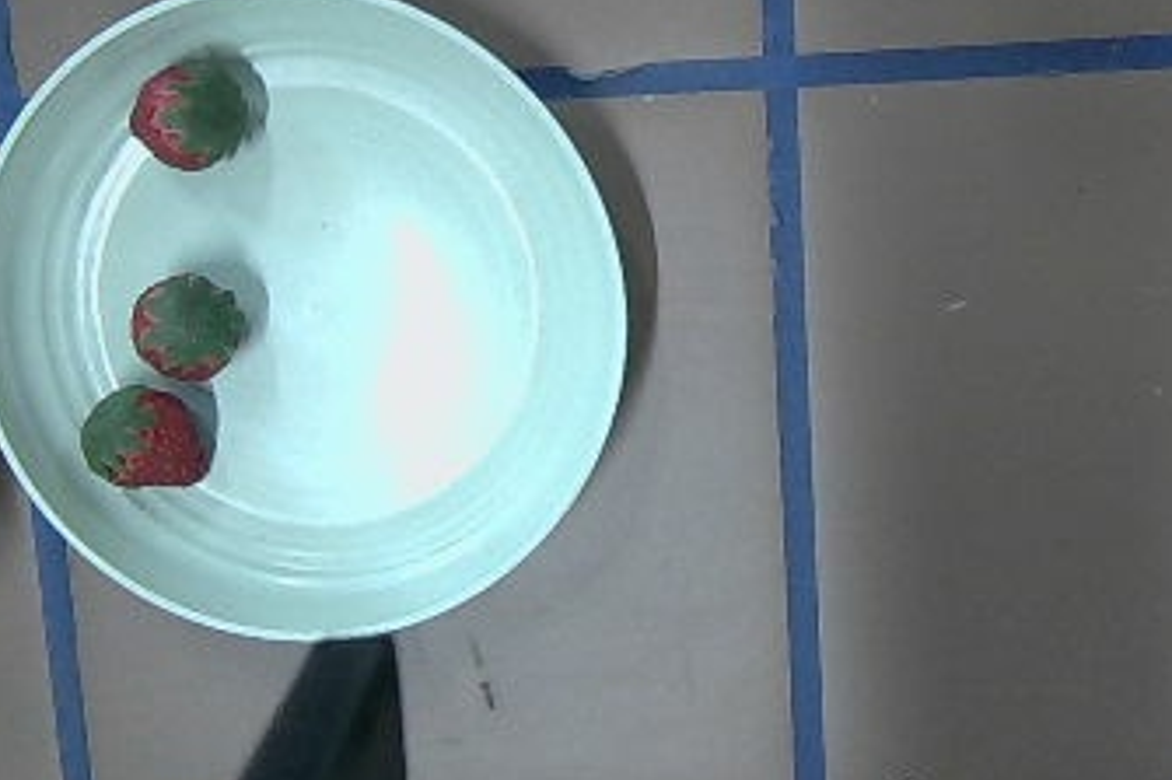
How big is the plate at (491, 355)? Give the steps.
Real size ≈ 19.8 cm
Edges: (54, 71), (534, 551)
Size in pixels = √((534 - 54)² + (551 - 71)²) = 679 px
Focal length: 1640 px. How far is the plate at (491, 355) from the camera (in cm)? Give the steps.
Distance = focal length × real size / size in pixels = 1640 × 19.8 / 679 = 47.8 cm
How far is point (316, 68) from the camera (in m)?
0.49
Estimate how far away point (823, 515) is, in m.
0.51
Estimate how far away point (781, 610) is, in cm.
51.4
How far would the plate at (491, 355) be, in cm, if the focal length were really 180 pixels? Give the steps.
Distance = focal length × real size / size in pixels = 180 × 19.8 / 679 = 5.2 cm
